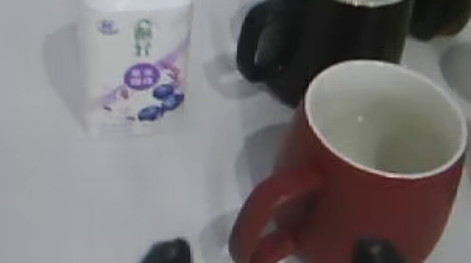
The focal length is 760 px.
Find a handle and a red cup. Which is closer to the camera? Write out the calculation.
Handle: pixel (256, 249), depth ≈ 36.7 cm
Red cup: pixel (373, 151), depth ≈ 41.4 cm
Depths: 36.7 < 41.4
Closer to the camera: handle
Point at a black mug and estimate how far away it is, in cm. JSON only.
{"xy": [339, 7], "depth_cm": 42.2}
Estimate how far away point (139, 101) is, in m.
0.417
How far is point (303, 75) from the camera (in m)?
0.455
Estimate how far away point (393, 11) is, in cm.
43.0
